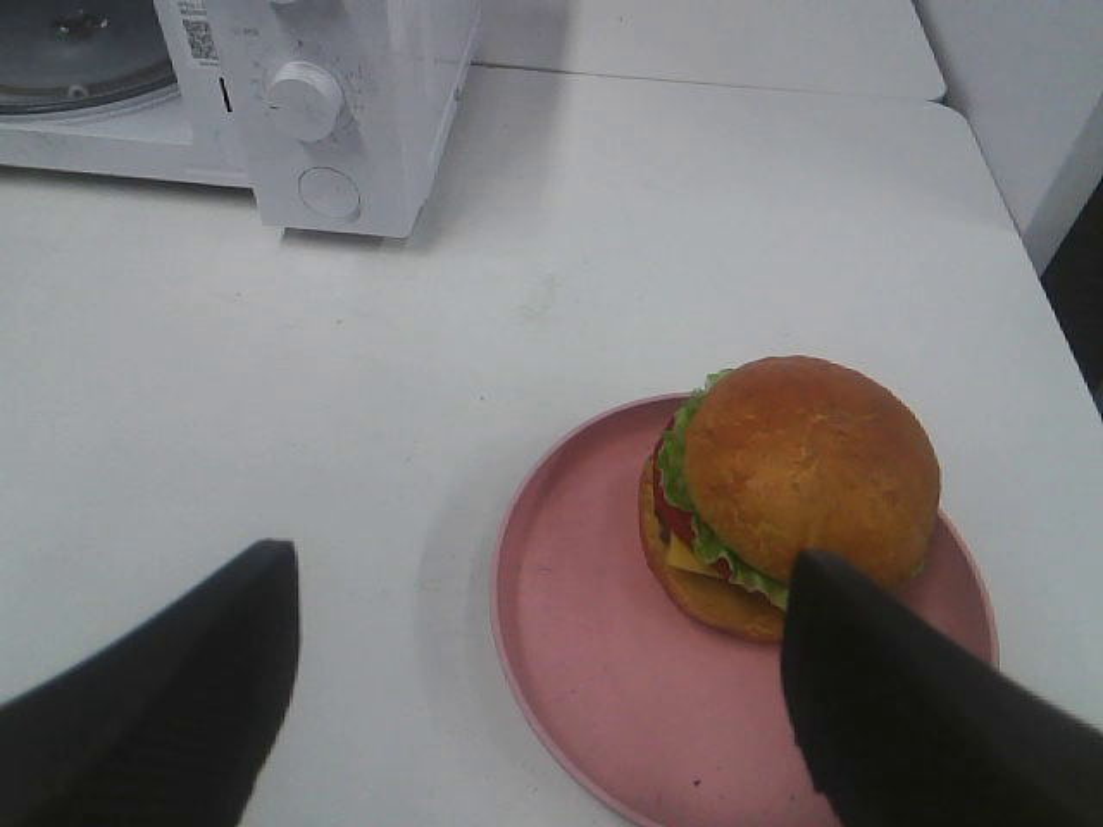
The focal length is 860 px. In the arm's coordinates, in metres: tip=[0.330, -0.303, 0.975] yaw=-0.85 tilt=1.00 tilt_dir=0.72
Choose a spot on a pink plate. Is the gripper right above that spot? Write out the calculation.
Pink plate: at (586, 655)
Spot straight below the gripper: below the image
Error right in the image ≈ 0.020 m
Error up in the image ≈ 0.071 m
Image right, in the arm's axes = (cos(yaw), sin(yaw)) = (cos(-0.85), sin(-0.85)) = (0.660, -0.751)
Image up, in the arm's axes = (-sin(yaw), cos(yaw)) = (0.751, 0.660)
Move = error right · image right + error up · image up = 0.020 · (0.660, -0.751) + 0.071 · (0.751, 0.660) = (0.067, 0.032) m
New position = tip + move = (0.330, -0.303) + (0.067, 0.032) = (0.397, -0.271) m
Length of the move = √(0.067² + 0.032²) = 0.074 m
Lined up (within 0.02 m)? 0.074 ≥ 0.02, so no
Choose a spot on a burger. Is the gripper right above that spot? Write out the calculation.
Burger: at (793, 491)
Spot straight below the gripper: below the image
Error right in the image ≈ 0.087 m
Error up in the image ≈ 0.101 m
Image right, in the arm's axes = (cos(yaw), sin(yaw)) = (cos(-0.85), sin(-0.85)) = (0.660, -0.751)
Image up, in the arm's axes = (-sin(yaw), cos(yaw)) = (0.751, 0.660)
Move = error right · image right + error up · image up = 0.087 · (0.660, -0.751) + 0.101 · (0.751, 0.660) = (0.133, 0.001) m
New position = tip + move = (0.330, -0.303) + (0.133, 0.001) = (0.463, -0.302) m
Length of the move = √(0.133² + 0.001²) = 0.133 m
Lined up (within 0.02 m)? 0.133 ≥ 0.02, so no
